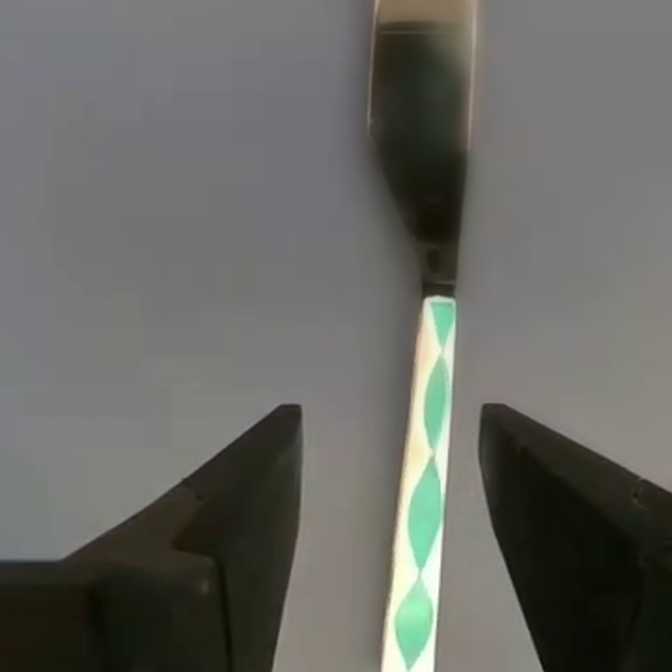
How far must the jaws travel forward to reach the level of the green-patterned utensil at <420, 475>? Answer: About 2.4 centimetres along the axis.
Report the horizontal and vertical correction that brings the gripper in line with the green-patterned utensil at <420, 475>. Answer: Slide 0.7 centimetres right and 2.5 centimetres down.
